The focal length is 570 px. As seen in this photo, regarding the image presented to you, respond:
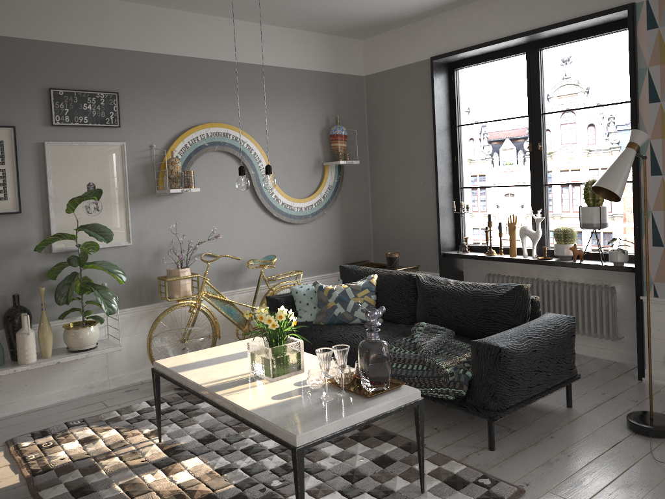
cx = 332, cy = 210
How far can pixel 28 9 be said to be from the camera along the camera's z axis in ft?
13.4

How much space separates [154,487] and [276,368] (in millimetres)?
841

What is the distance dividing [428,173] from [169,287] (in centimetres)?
259

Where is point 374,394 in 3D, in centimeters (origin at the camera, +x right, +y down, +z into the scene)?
(19, 84, 263)

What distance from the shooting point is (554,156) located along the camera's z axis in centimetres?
3761

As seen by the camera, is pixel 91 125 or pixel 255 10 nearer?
pixel 91 125

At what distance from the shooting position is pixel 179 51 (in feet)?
15.7

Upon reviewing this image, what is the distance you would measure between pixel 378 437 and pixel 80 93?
3204 mm

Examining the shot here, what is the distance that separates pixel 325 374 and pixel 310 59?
3.79m

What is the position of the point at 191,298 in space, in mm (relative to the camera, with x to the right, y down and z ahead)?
(-1184, 743, 4837)

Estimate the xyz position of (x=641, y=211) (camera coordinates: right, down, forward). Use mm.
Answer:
(2156, 9, 4003)

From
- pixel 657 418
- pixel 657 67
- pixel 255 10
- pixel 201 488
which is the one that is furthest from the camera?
pixel 255 10

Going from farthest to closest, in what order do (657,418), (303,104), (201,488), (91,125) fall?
(303,104), (91,125), (657,418), (201,488)

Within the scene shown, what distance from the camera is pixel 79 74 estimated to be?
4295mm

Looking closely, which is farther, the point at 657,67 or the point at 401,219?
the point at 401,219

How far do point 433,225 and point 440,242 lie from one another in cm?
19

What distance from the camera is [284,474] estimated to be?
294 cm

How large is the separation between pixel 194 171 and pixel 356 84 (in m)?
2.08

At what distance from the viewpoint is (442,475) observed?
2837 mm

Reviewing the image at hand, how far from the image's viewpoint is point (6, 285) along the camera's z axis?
399 centimetres

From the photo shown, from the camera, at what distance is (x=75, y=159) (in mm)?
4259

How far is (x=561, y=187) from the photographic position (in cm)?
3737

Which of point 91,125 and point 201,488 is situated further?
point 91,125
